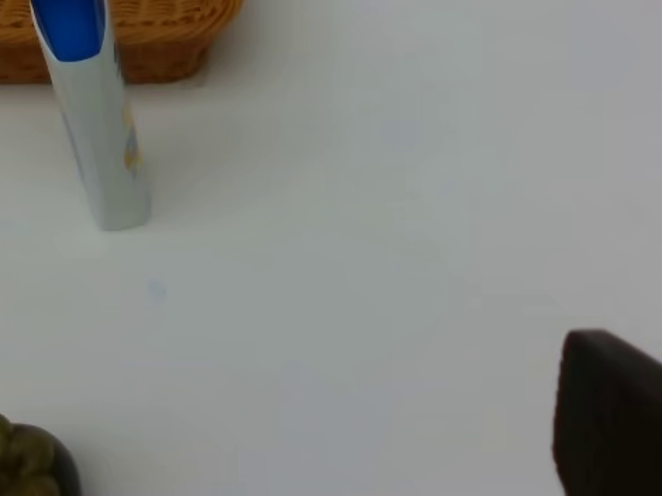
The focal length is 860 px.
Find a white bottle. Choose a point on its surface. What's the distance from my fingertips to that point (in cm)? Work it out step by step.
Where the fingertips would meet: pixel (232, 372), depth ≈ 12.0 cm
White bottle: pixel (68, 2), depth ≈ 35.8 cm
Forward = object depth − fingertip depth = 35.8 − 12.0 = 23.8 cm
Right of the fingertips ≈ -6.3 cm
Down from the fingertips ≈ -9.5 cm
Distance = √(forward² + right² + down²) = √(23.8² + (-6.3)² + (-9.5)²) = 26.4 cm
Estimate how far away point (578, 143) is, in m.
0.490
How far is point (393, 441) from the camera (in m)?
0.380
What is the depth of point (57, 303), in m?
0.440
